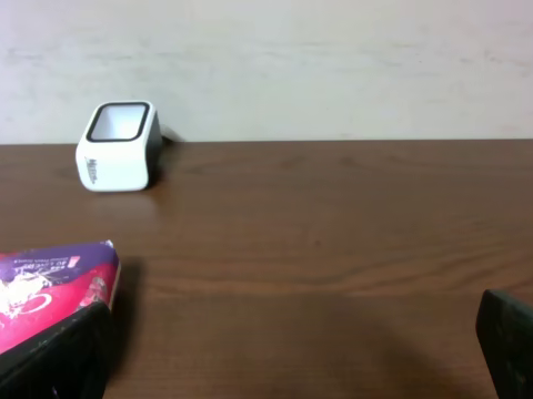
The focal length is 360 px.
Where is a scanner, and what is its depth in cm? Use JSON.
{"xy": [119, 146], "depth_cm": 43.9}
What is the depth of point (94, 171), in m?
0.45
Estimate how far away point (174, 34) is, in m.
0.51
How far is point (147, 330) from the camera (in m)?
0.29
